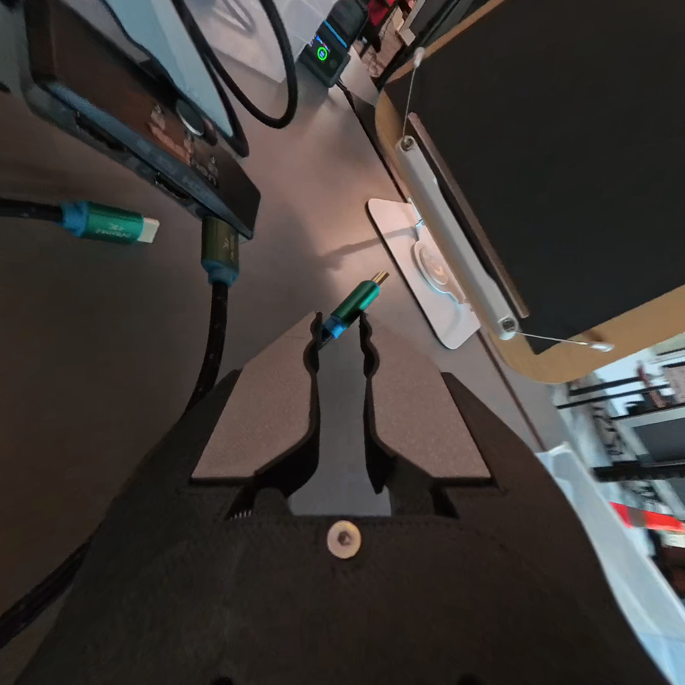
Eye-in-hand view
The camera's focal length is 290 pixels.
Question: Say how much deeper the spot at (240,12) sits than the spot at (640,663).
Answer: 222 mm.

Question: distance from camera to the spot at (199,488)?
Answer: 61 mm.

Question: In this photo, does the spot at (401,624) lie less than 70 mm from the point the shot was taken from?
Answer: Yes.

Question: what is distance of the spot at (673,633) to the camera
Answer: 231 mm.

